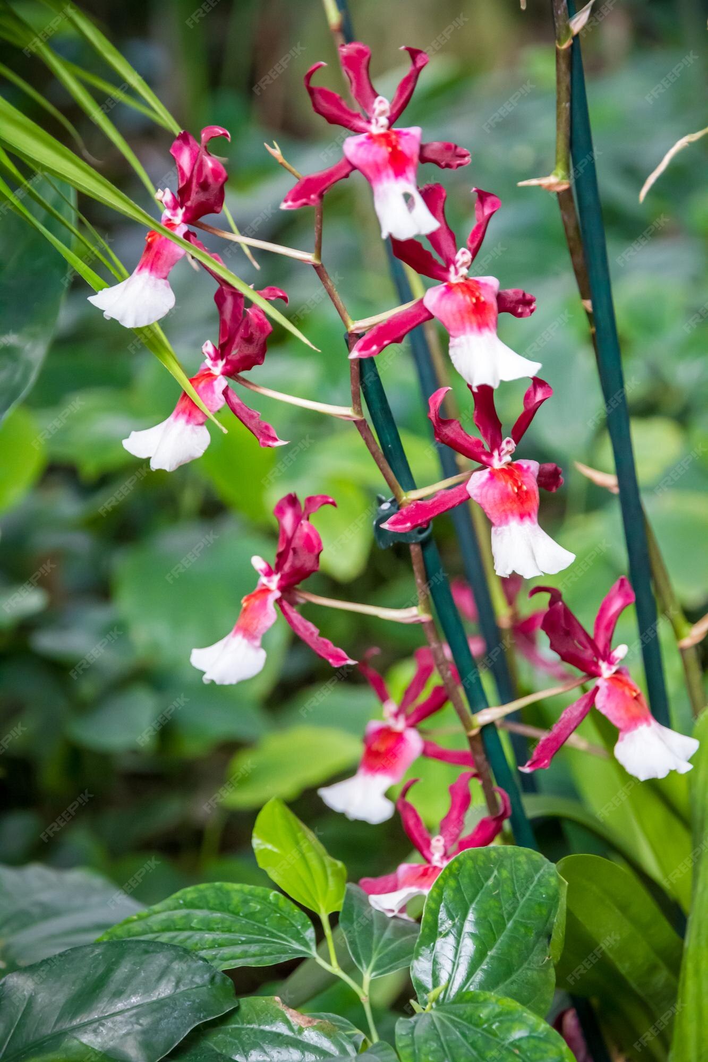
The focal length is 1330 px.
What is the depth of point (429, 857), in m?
0.475
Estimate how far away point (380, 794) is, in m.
0.487
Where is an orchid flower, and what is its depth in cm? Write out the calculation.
Pixel: (213, 385)
Opposite edges: (166, 468), (270, 288)
Apparent size = √((270 − 166)² + (468 − 288)²) = 208 px
True size ≈ 6.7 cm
Depth = focal length × true size / apparent size = 1330 × 6.7 / 208 = 42.8 cm
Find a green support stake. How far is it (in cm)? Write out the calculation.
Pixel: (445, 604)
Opposite edges: (365, 358), (526, 846)
Apparent size = √((526 − 365)² + (846 − 358)²) = 514 px
True size ≈ 17.5 cm
Depth = focal length × true size / apparent size = 1330 × 17.5 / 514 = 45.3 cm
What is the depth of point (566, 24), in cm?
42.5
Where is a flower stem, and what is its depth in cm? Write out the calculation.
Pixel: (367, 608)
Opposite edges: (297, 596), (428, 619)
Apparent size = √((428 − 297)² + (619 − 596)²) = 133 px
True size ≈ 4.5 cm
Depth = focal length × true size / apparent size = 1330 × 4.5 / 133 = 45.0 cm
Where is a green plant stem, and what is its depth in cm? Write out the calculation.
Pixel: (346, 977)
Opposite edges: (320, 911), (377, 1041)
Apparent size = √((377 − 320)² + (1041 − 911)²) = 142 px
True size ≈ 4.5 cm
Depth = focal length × true size / apparent size = 1330 × 4.5 / 142 = 42.1 cm
